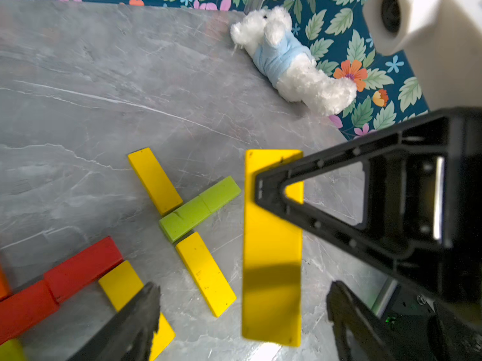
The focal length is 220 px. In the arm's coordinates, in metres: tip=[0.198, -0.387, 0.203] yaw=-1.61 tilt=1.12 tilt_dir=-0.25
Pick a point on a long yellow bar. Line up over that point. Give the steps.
Long yellow bar: at (271, 242)
Where the gripper would land: (236, 295)
Gap right in the image ≈ 0.010 m
Gap up in the image ≈ 0.020 m
Image right, in the arm's axes = (cos(yaw), sin(yaw)) = (cos(-1.61), sin(-1.61)) = (-0.039, -0.999)
Image up, in the arm's axes = (-sin(yaw), cos(yaw)) = (0.999, -0.039)
Move = gap right × image right + gap up × image up = 0.010 × (-0.039, -0.999) + 0.020 × (0.999, -0.039) = (0.020, -0.011) m
Target = tip + move = (0.198, -0.387) + (0.020, -0.011) = (0.218, -0.398) m
Distance to move = √(0.020² + (-0.011)²) = 0.023 m
Lined up to begin with (within 0.02 m)? 0.023 ≥ 0.02, so no
